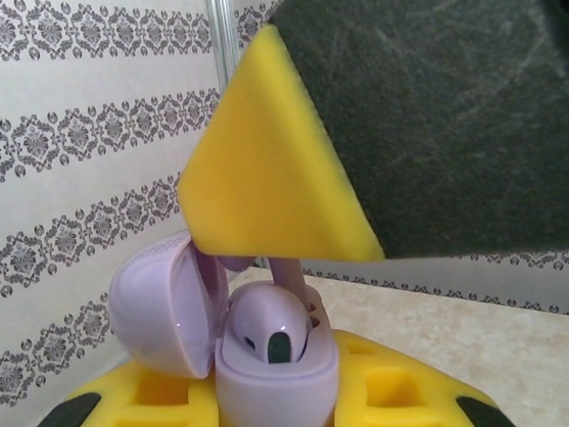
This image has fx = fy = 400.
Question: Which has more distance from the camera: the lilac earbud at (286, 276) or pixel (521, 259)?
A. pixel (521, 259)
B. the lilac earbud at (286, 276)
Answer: A

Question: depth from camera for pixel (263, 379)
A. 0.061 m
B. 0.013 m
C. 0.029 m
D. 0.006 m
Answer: A

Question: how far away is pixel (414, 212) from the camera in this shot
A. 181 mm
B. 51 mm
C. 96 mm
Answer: B

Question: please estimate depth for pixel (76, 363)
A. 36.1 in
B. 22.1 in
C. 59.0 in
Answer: B

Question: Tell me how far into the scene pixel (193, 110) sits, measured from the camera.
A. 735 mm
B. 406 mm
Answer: A

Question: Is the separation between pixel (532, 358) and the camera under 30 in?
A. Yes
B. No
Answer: A

